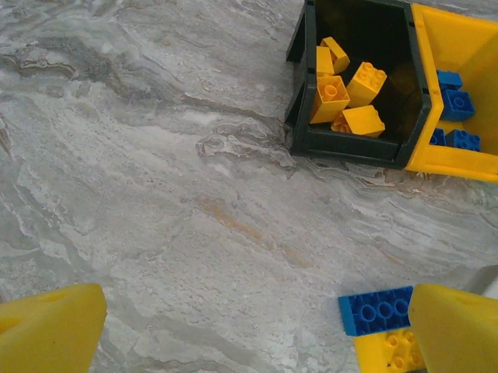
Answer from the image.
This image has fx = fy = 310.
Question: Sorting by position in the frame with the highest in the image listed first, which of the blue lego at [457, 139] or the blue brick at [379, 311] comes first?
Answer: the blue lego

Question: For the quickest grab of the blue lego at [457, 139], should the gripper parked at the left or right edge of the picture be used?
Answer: right

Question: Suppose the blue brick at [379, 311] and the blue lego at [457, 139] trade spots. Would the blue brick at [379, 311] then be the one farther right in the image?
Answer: yes

